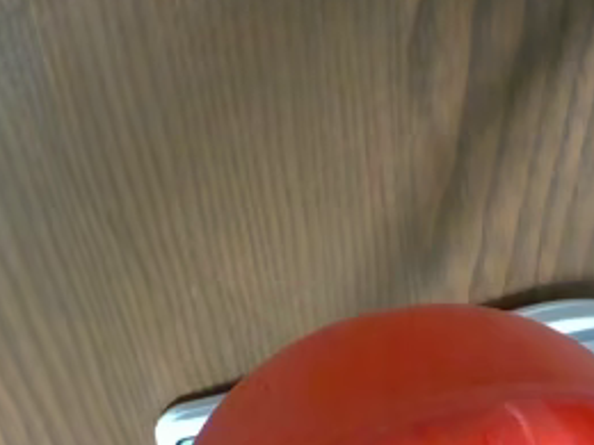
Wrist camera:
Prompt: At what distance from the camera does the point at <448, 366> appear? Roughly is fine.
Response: 3 in

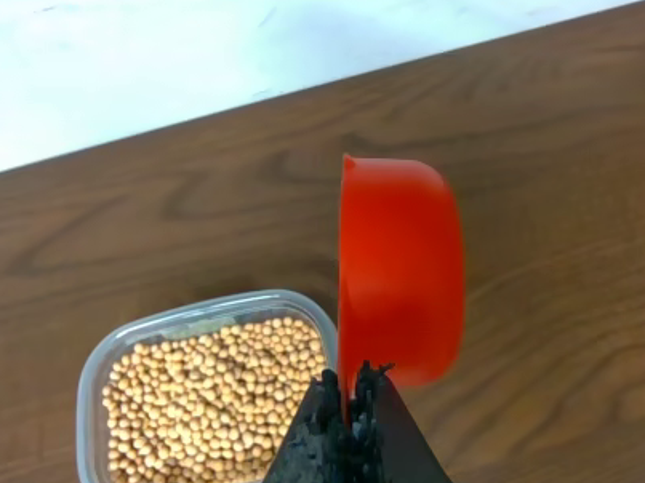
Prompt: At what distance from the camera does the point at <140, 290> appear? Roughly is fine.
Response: 17 in

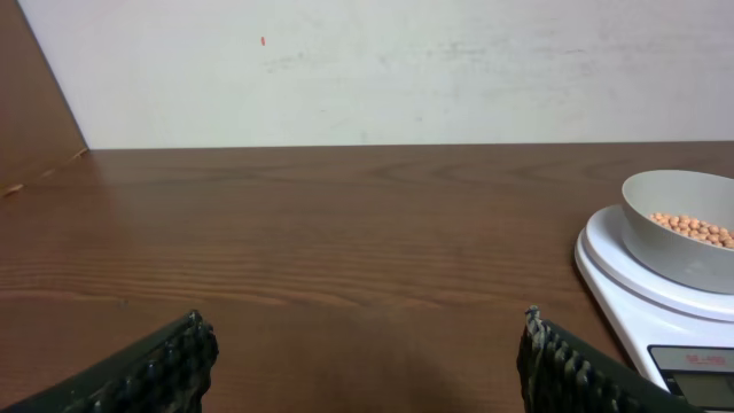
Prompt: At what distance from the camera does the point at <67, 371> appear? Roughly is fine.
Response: 11 in

